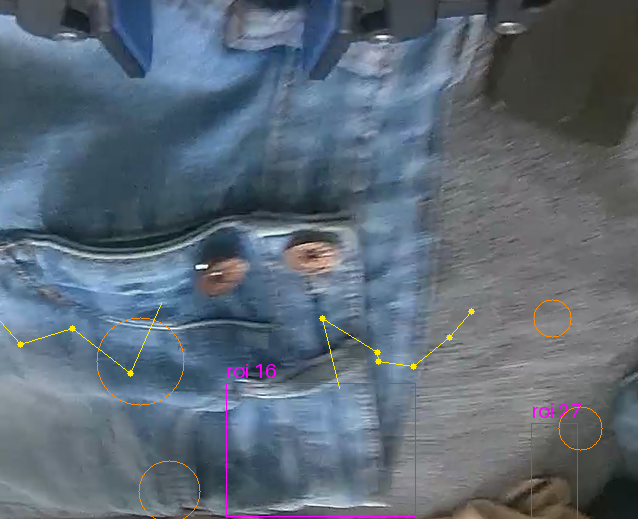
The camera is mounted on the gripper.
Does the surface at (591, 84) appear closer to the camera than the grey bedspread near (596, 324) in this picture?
yes
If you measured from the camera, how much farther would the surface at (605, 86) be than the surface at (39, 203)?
The gap is 4.4 centimeters.
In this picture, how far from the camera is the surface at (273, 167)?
It's roughly 19.2 centimeters from the lens.
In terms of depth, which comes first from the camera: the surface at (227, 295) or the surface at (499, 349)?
The surface at (227, 295), by the look of it.
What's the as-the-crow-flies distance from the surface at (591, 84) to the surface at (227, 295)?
The distance is about 16.6 centimeters.
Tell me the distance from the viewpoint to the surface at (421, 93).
It's about 19.1 centimeters away.
